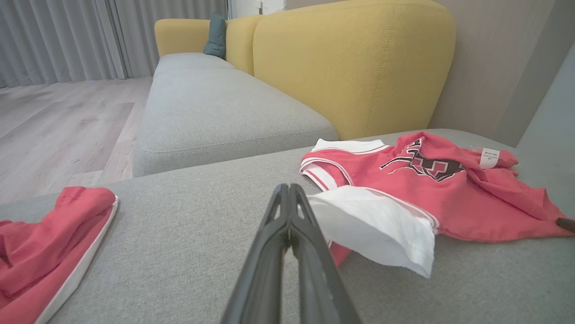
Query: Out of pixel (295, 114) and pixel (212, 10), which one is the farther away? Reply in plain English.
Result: Between pixel (212, 10) and pixel (295, 114), the one that lies farther from the camera is pixel (212, 10).
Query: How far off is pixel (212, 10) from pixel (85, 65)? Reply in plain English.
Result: A string stretched from pixel (85, 65) to pixel (212, 10) would measure 1.77 metres.
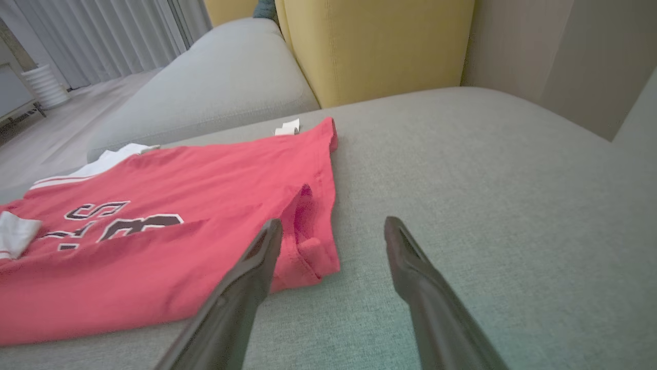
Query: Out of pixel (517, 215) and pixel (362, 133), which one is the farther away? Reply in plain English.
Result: Between pixel (362, 133) and pixel (517, 215), the one that lies farther from the camera is pixel (362, 133).
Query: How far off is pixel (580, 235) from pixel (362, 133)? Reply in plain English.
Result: A string stretched from pixel (362, 133) to pixel (580, 235) would measure 0.23 metres.
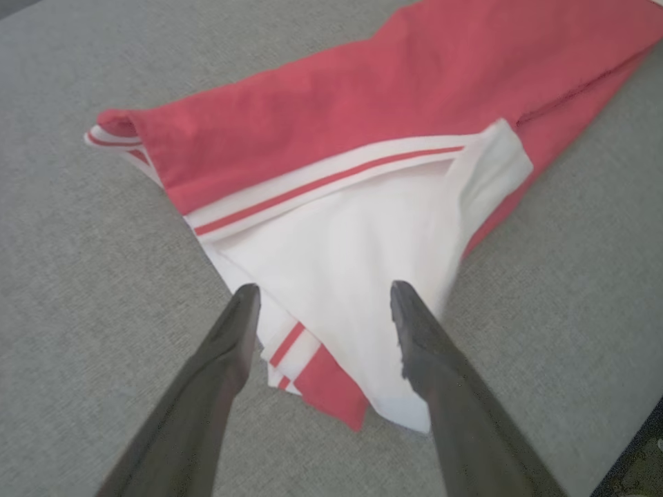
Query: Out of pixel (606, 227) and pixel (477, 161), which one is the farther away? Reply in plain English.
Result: Between pixel (477, 161) and pixel (606, 227), the one that lies farther from the camera is pixel (606, 227).
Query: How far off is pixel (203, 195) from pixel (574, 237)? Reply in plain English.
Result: A string stretched from pixel (574, 237) to pixel (203, 195) would measure 0.19 metres.
